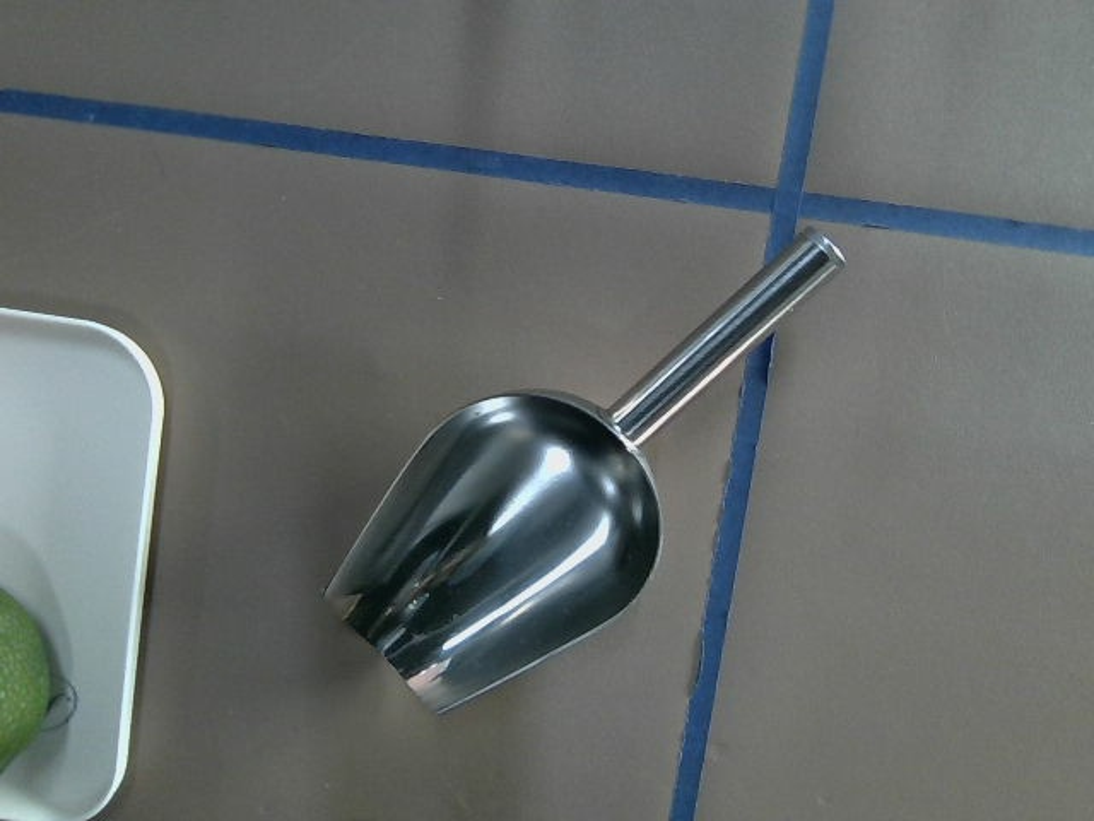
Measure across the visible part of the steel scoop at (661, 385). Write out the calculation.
Actual size ≈ 23.3 cm
Edge pixels: (388, 659), (816, 231)
Apparent size = √((816 - 388)² + (659 - 231)²) = 605 px
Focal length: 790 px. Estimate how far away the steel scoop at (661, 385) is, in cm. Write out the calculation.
Depth = focal length × actual size / apparent size = 790 × 23.3 / 605 = 30.4 cm
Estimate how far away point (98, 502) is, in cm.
34.0
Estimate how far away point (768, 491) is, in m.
0.327
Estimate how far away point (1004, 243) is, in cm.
31.2
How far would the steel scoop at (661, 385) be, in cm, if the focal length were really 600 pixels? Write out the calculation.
Depth = focal length × actual size / apparent size = 600 × 23.3 / 605 = 23.1 cm
